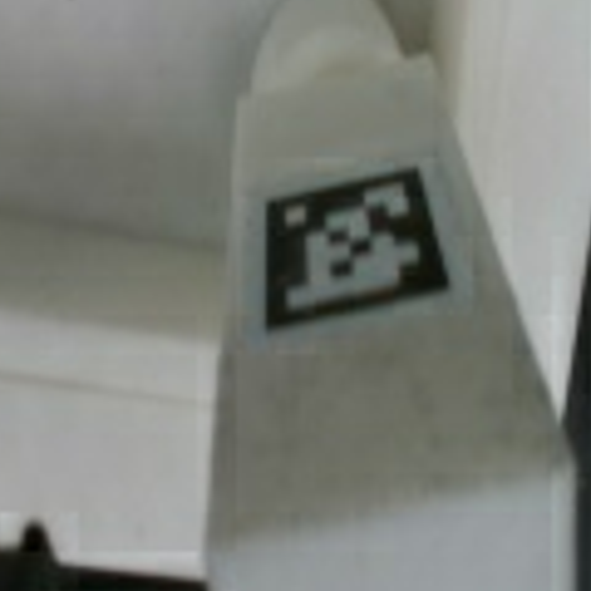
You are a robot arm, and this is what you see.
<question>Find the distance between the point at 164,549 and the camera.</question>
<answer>14.6 cm.</answer>
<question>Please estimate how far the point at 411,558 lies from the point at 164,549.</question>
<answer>8.7 cm.</answer>
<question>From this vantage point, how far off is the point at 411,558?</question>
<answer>6.7 cm.</answer>
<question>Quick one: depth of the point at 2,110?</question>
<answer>15.5 cm.</answer>
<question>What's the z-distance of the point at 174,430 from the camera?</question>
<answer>14.2 cm.</answer>
